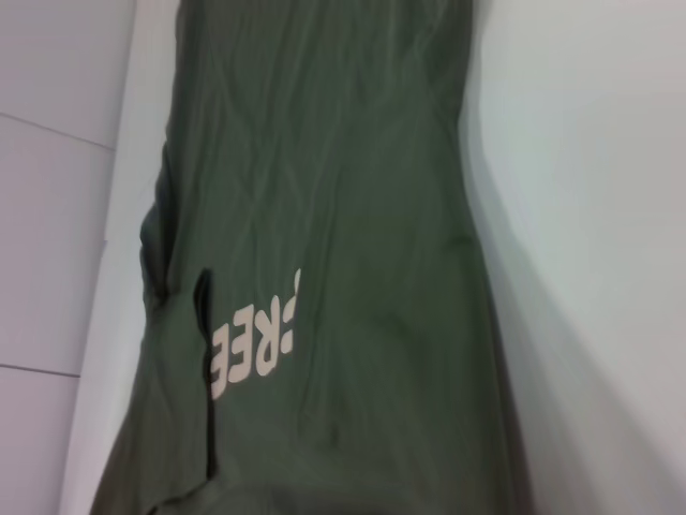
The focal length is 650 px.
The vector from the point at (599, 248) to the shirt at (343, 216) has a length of 0.165 m.
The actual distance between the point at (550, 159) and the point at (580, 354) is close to 0.076 m.
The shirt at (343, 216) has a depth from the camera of 0.360 m.
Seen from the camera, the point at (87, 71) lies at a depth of 1.136 m.
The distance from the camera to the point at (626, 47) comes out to 0.231 m.
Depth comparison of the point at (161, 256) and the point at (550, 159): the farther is the point at (161, 256).
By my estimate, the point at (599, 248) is 0.221 m from the camera.
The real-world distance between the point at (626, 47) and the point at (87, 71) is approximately 1.089 m.
